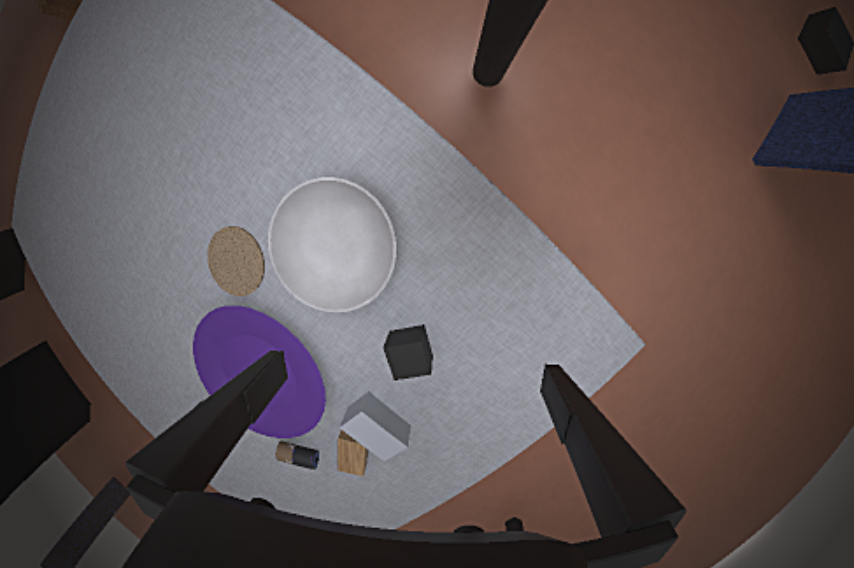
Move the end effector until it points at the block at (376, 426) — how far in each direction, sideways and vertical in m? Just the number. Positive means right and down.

[-0.074, 0.213]

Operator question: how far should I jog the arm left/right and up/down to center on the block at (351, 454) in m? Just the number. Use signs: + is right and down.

[-0.118, 0.281]

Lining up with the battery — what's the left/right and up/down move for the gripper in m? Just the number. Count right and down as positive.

[-0.208, 0.304]

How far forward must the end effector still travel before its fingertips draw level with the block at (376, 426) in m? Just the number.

0.215

